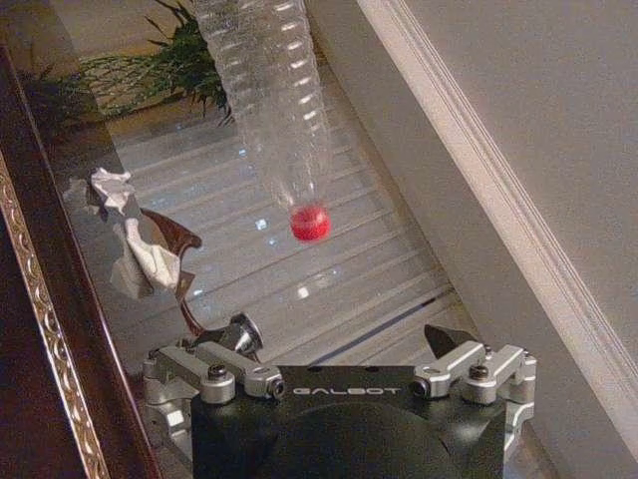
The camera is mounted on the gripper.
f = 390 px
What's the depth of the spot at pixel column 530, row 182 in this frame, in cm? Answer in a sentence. It's 201 cm away.
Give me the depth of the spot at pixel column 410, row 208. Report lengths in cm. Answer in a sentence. The camera is 301 cm from the spot at pixel column 410, row 208.
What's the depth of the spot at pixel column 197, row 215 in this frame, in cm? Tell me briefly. About 272 cm from the camera.
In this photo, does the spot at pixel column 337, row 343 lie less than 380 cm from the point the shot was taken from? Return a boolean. True
